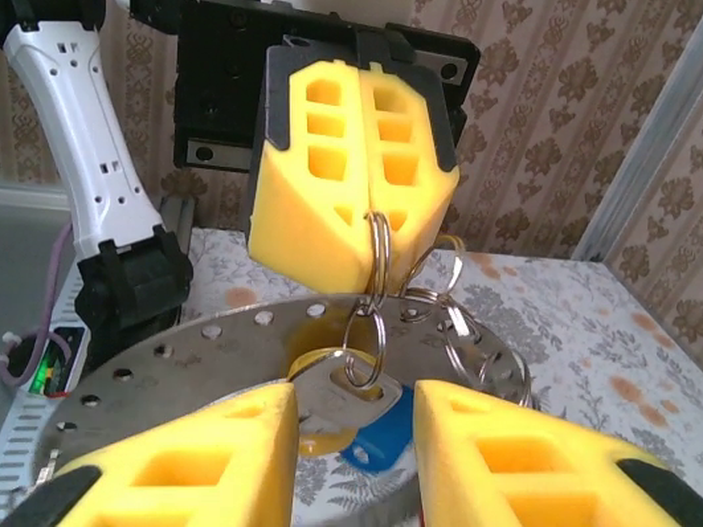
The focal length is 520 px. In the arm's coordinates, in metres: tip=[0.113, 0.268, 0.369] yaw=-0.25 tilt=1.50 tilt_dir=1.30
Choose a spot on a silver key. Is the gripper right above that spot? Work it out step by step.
Silver key: at (348, 385)
Where the gripper would land: below the image
Offset right in the image ≈ 0.002 m
Offset up in the image ≈ 0.017 m
Image right, in the arm's axes = (cos(yaw), sin(yaw)) = (cos(-0.25), sin(-0.25)) = (0.969, -0.247)
Image up, in the arm's axes = (-sin(yaw), cos(yaw)) = (0.247, 0.969)
Move = offset right × image right + offset up × image up = 0.002 × (0.969, -0.247) + 0.017 × (0.247, 0.969) = (0.006, 0.016) m
Goal = tip + move = (0.113, 0.268) + (0.006, 0.016) = (0.119, 0.284) m
Distance to move = √(0.006² + 0.016²) = 0.017 m
Lined up (within 0.02 m)? 0.017 < 0.02, so yes
